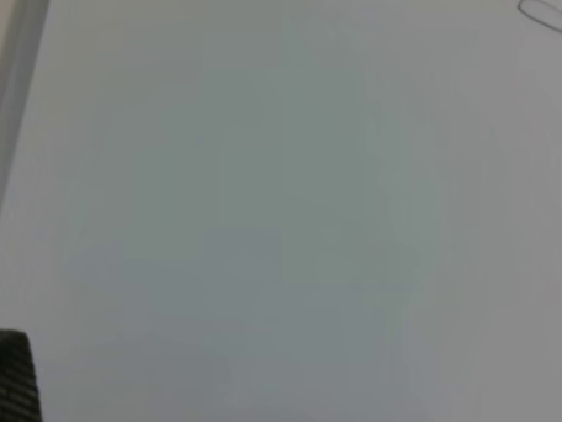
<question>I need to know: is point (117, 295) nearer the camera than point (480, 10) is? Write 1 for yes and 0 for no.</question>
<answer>1</answer>
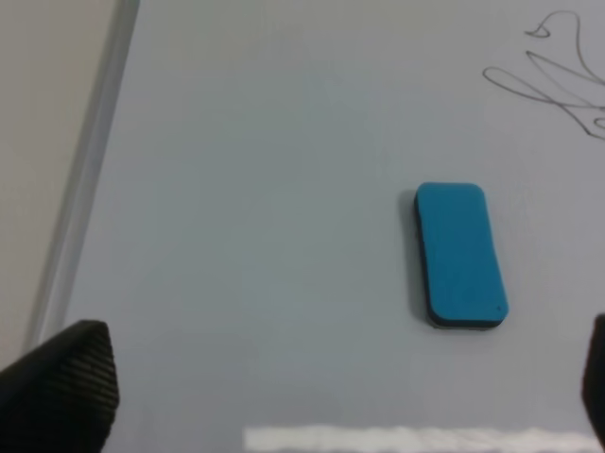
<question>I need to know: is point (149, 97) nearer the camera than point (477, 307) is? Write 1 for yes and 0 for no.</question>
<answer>0</answer>
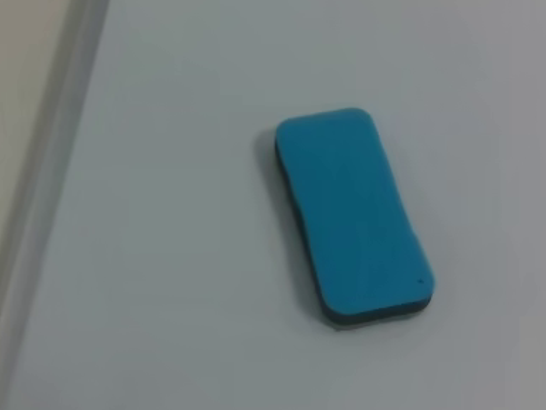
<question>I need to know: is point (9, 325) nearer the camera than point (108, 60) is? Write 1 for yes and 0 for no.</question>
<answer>1</answer>
